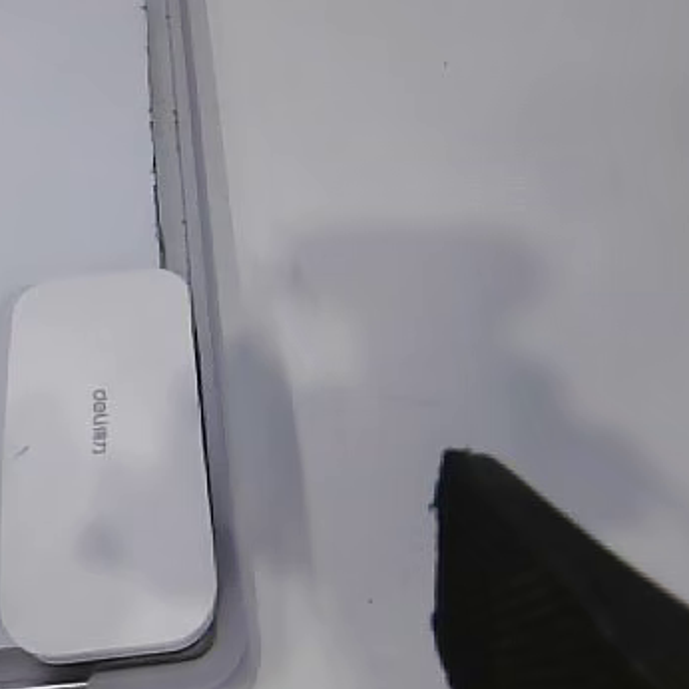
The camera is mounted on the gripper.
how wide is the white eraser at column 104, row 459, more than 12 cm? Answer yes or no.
No.
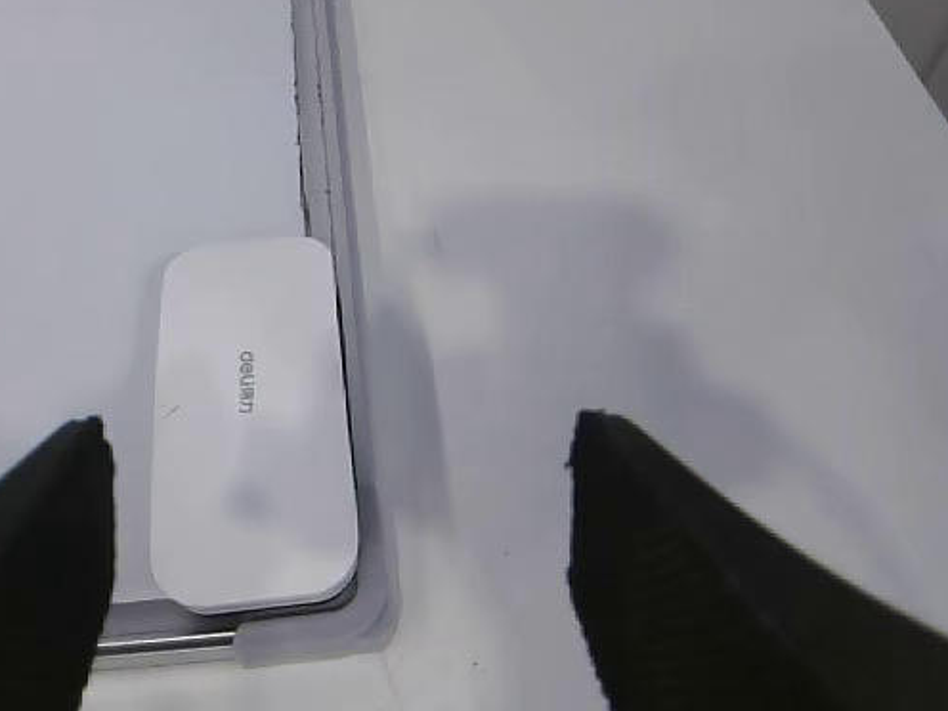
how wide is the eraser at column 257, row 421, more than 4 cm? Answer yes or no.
Yes.
